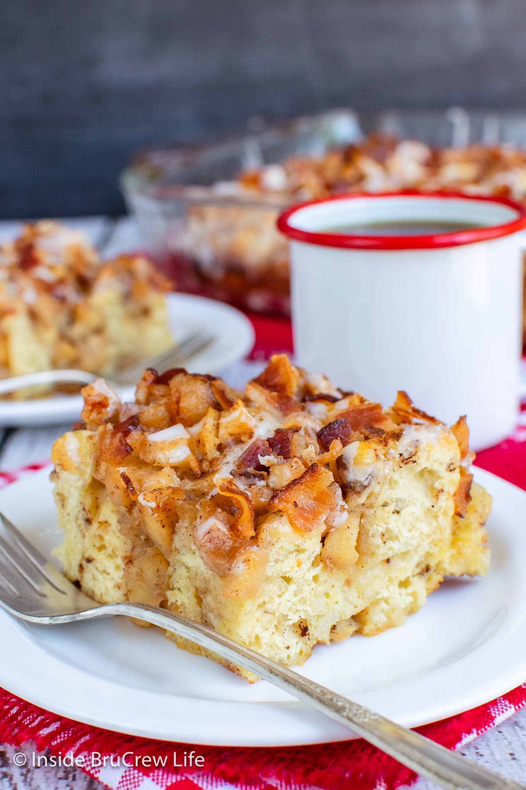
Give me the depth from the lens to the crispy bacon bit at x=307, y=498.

That's 31.0 centimetres.

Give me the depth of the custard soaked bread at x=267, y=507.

That's 31.1 centimetres.

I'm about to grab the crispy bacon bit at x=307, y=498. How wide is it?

My estimate is 1.4 centimetres.

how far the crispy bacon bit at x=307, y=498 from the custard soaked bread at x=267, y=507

0.9 centimetres

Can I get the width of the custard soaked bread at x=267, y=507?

7.7 centimetres, roughly.

